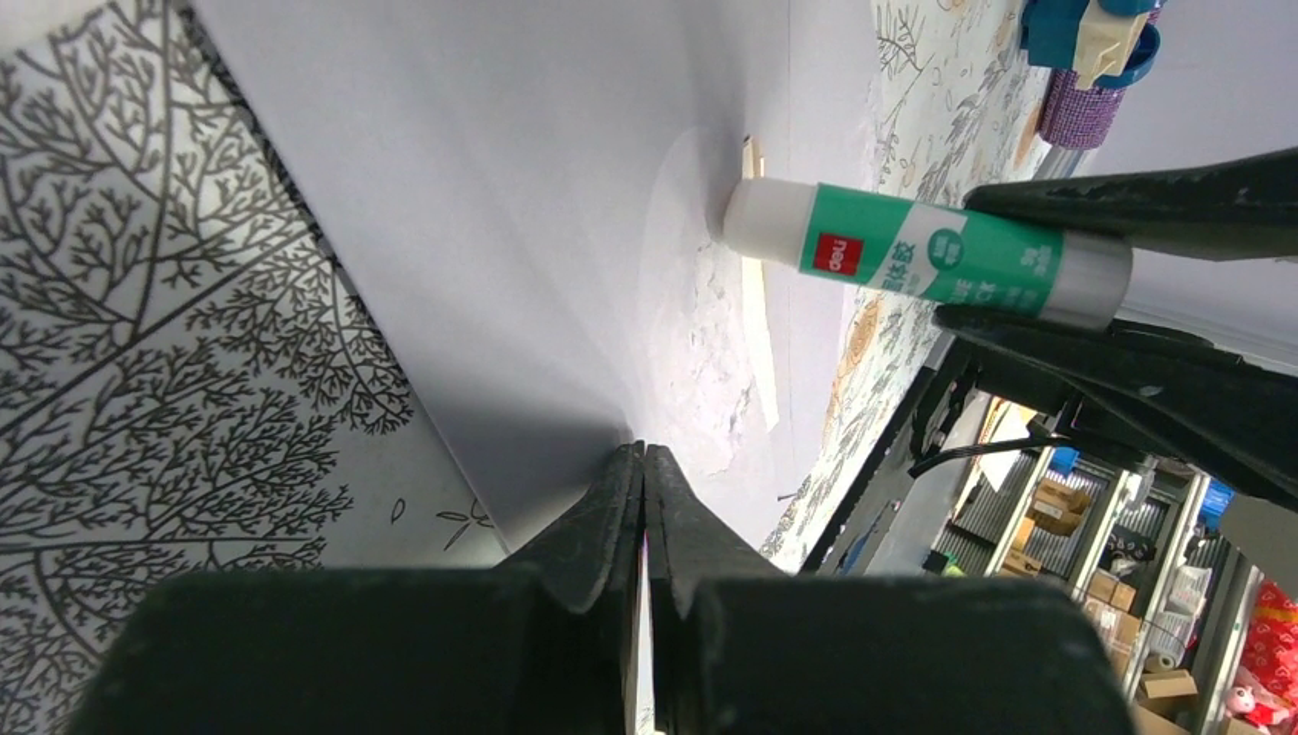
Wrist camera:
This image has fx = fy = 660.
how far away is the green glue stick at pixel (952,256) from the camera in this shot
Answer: 12.7cm
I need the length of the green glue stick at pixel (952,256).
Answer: 7.7cm
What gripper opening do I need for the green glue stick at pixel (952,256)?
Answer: 1.8cm
